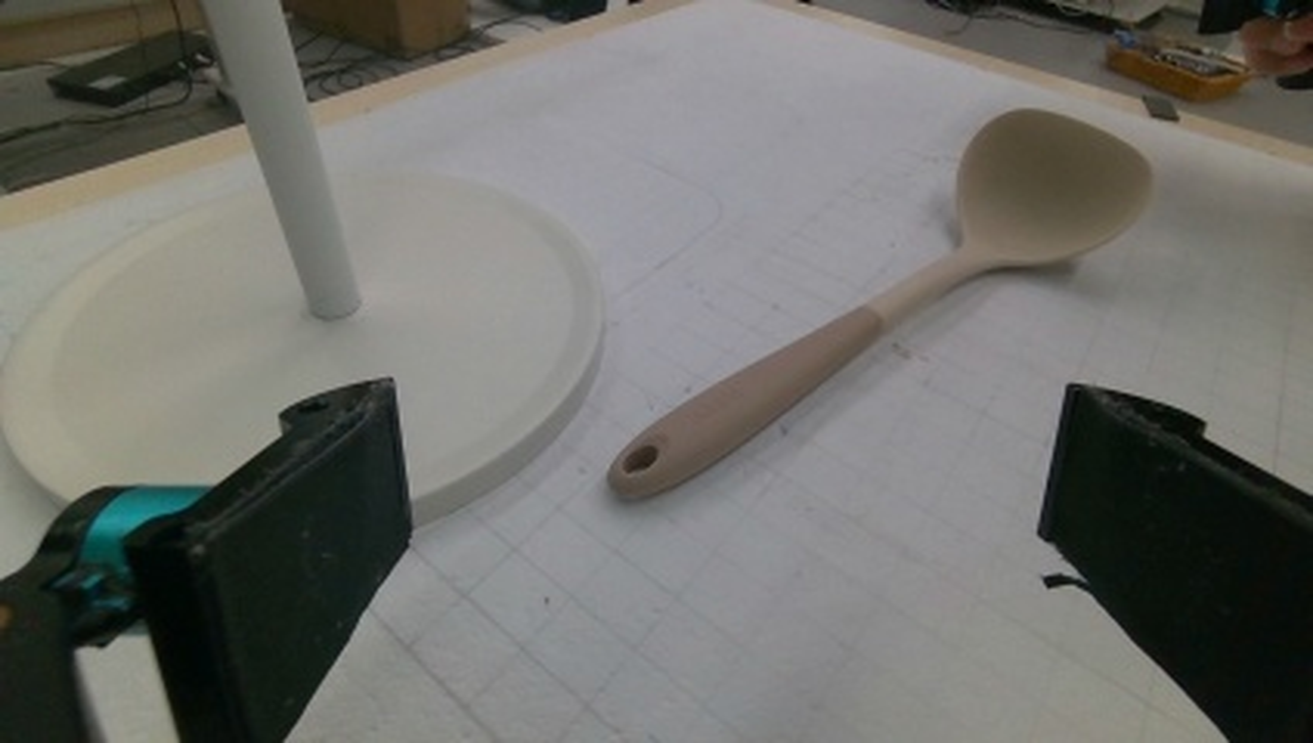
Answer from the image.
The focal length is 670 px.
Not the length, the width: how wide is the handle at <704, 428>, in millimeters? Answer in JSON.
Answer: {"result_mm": 20}
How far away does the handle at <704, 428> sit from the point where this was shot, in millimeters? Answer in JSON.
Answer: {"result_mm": 227}
